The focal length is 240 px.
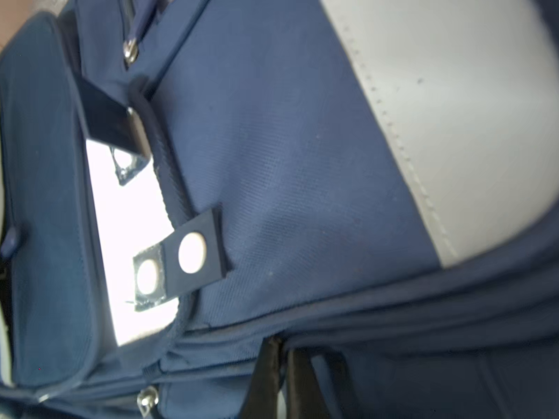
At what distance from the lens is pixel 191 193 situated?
107 mm

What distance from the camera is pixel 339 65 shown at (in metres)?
0.073

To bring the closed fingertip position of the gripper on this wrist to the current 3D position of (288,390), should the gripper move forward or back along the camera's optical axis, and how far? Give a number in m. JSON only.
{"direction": "back", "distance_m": 0.028}

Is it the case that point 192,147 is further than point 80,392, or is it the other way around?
point 80,392

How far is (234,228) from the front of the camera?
0.094 meters

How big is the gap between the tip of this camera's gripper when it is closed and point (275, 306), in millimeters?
16

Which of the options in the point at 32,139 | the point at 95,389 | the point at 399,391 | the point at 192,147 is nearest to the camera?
the point at 399,391

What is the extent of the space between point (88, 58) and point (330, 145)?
18.6 centimetres

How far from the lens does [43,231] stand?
5.65 inches

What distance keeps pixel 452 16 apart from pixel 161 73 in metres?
0.125

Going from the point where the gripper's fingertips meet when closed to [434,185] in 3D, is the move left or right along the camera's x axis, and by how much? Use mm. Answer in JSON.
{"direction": "right", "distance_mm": 42}

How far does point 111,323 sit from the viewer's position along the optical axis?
0.402 ft

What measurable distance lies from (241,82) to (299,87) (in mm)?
28

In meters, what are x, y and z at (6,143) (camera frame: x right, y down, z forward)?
(-0.198, -0.045, 0.169)

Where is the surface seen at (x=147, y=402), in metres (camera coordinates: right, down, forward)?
(-0.061, 0.084, 0.111)

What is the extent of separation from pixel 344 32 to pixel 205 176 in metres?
0.072

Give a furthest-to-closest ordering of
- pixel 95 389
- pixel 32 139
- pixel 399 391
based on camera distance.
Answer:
pixel 32 139 → pixel 95 389 → pixel 399 391

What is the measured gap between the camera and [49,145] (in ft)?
0.472

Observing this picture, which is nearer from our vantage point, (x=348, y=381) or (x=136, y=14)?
(x=348, y=381)

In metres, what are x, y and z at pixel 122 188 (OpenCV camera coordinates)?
(-0.082, -0.011, 0.123)

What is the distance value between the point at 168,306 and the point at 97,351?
0.160 feet

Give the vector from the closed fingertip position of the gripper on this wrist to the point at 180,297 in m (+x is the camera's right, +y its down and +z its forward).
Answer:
(-0.042, -0.013, 0.007)

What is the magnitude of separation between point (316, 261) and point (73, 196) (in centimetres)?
13.9

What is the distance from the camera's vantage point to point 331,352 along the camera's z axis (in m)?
0.083

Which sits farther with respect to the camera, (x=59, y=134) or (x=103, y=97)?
(x=59, y=134)

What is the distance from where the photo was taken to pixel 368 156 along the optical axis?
6.9 cm

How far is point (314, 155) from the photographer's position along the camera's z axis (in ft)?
0.254
